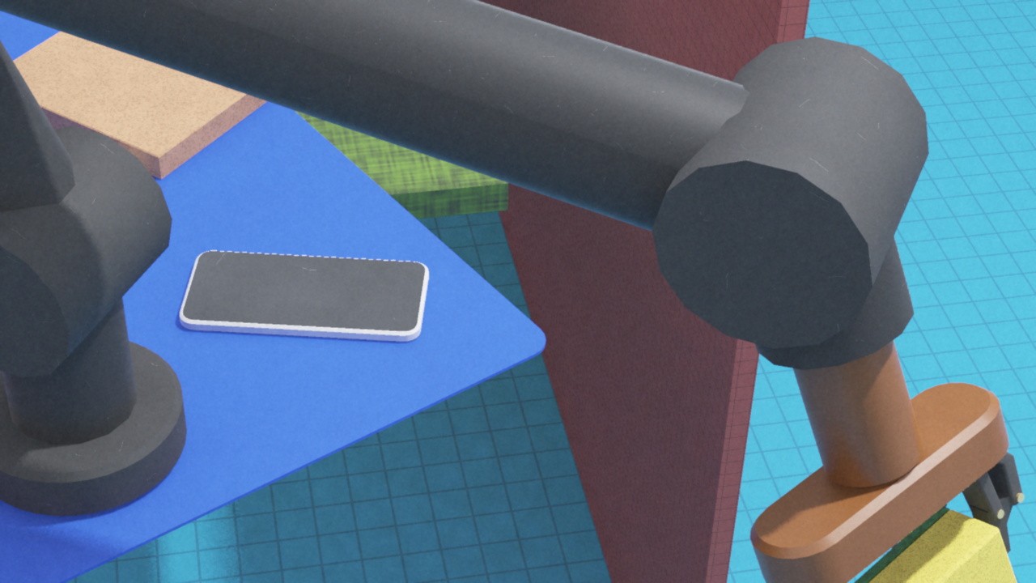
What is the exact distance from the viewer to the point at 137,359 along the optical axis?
1.111 m

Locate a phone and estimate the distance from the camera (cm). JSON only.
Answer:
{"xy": [306, 295], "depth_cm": 120.2}

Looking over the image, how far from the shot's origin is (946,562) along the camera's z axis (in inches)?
35.29

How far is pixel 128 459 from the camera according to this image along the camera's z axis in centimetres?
104.8

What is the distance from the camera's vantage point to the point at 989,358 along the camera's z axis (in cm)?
235.4

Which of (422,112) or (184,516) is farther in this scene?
(184,516)

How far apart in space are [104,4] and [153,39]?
27mm

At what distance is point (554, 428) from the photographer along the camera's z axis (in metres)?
2.236

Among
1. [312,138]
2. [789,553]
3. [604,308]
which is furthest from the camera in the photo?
[604,308]

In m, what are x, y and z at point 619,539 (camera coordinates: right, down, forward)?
(0.109, 0.266, 1.985)

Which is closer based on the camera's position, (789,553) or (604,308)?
(789,553)

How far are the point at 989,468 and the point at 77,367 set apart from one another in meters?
0.490

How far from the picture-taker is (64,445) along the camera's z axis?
105.3 cm

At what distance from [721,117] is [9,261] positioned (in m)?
0.386

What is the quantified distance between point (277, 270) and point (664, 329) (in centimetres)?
55.0

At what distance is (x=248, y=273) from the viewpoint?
1.219m

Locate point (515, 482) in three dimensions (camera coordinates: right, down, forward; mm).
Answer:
(-2, 224, 2164)

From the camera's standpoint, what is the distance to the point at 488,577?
6.728 ft
